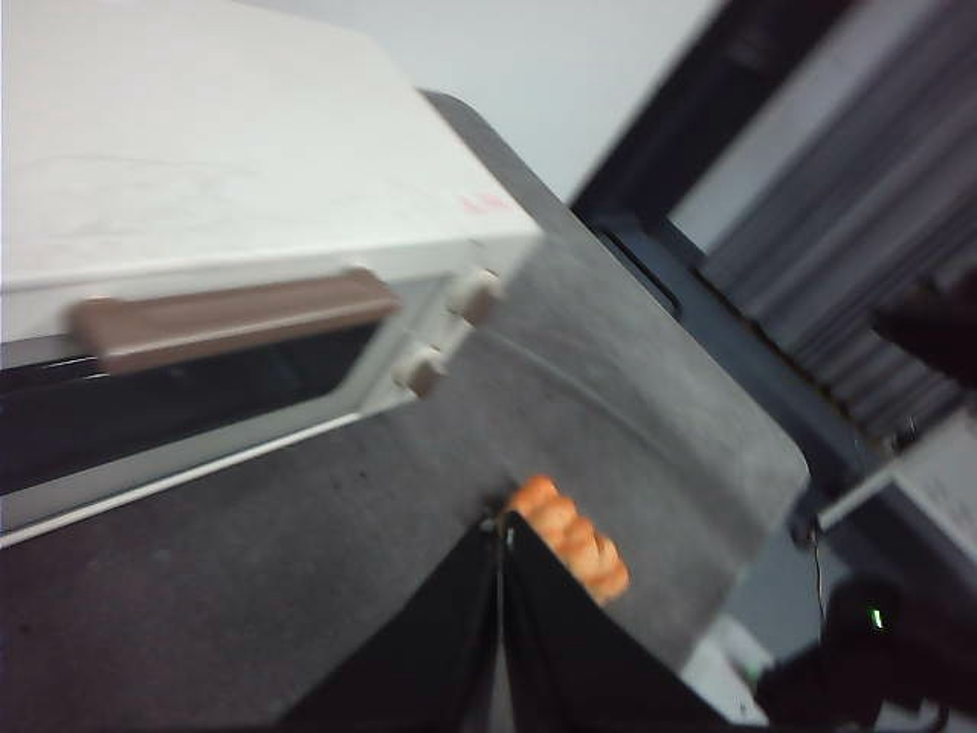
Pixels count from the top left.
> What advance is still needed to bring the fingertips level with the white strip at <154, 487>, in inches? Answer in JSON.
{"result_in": 8.8}
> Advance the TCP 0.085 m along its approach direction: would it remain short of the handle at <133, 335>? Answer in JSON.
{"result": true}
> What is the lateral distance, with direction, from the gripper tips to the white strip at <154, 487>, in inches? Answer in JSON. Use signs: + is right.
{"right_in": -7.3}
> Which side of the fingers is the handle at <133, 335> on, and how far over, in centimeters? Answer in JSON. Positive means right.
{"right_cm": -12.2}
